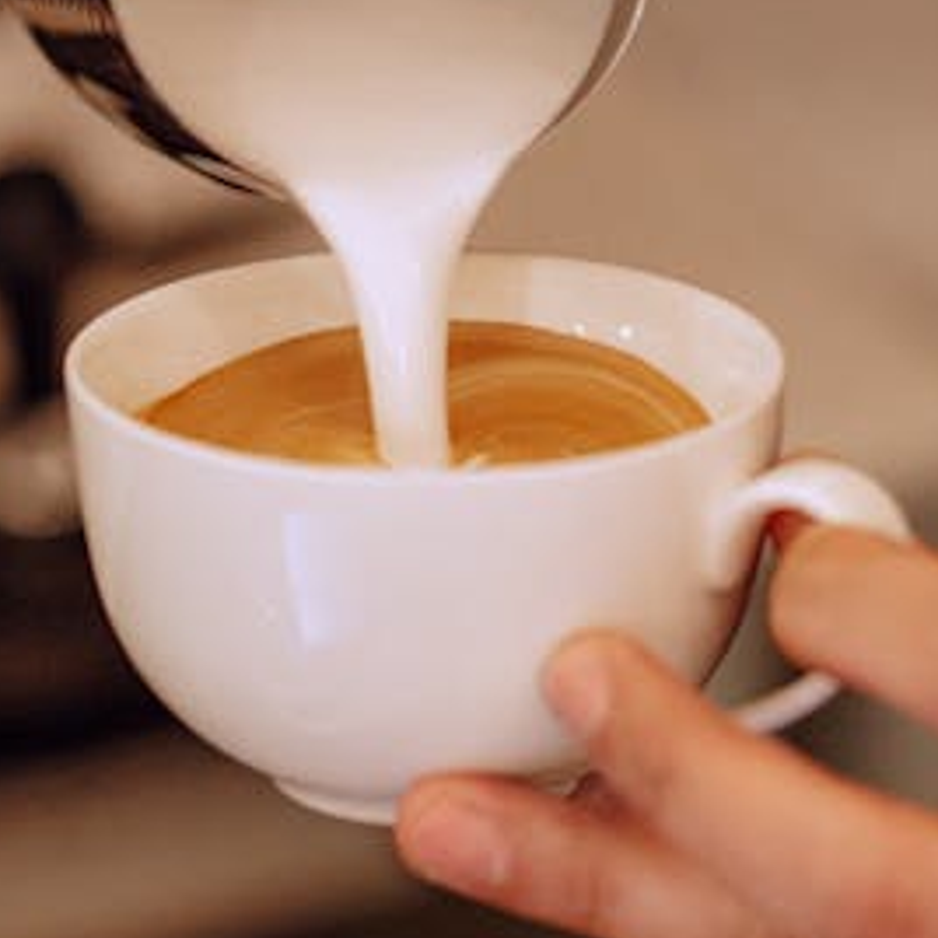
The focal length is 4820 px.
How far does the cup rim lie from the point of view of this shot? 66cm
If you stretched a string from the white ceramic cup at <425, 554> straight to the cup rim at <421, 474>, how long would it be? 1cm
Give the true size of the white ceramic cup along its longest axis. 11cm
